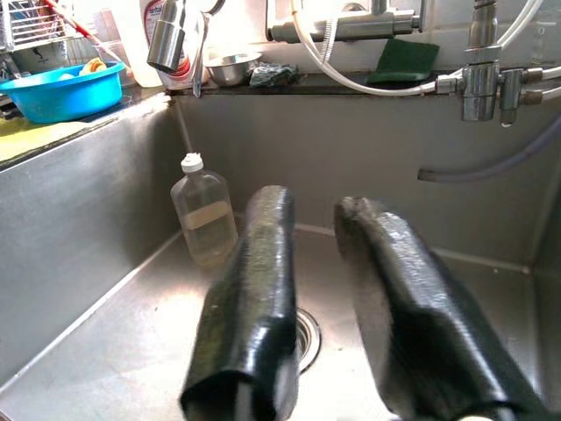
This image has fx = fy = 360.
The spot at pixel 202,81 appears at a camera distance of 532 millimeters.
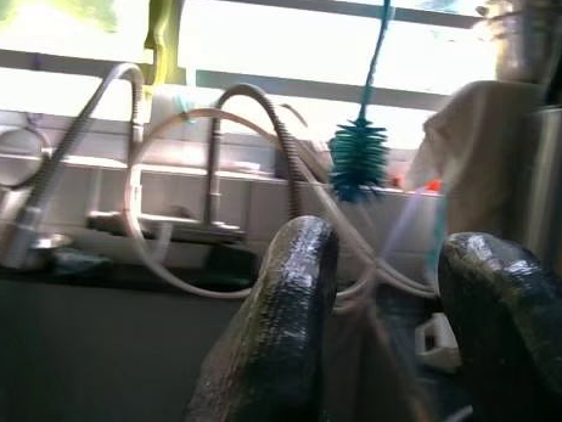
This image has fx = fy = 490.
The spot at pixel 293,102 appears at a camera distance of 626 millimeters.
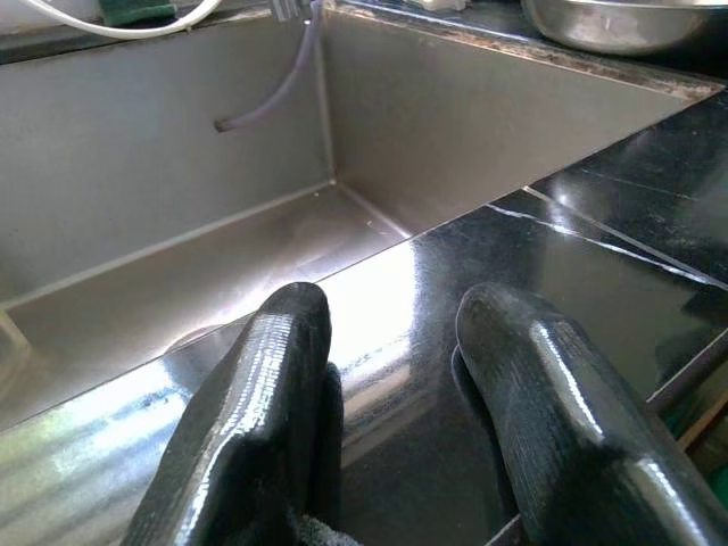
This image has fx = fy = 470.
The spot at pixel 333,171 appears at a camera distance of 619 millimeters.
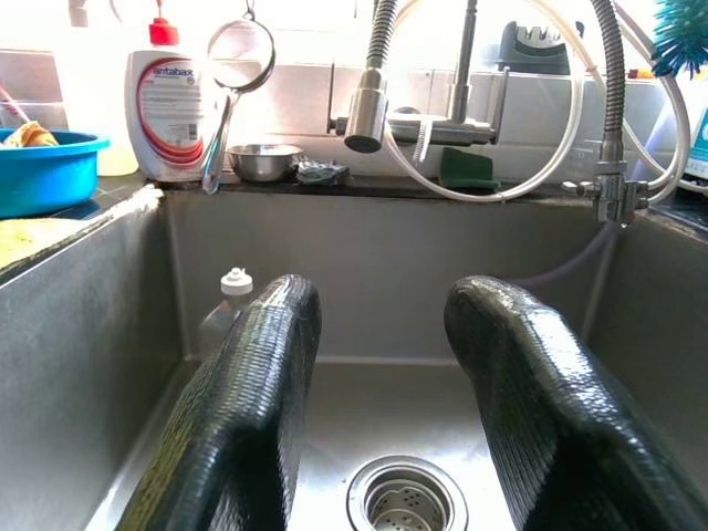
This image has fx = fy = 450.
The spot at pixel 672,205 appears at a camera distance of 480 millimeters.
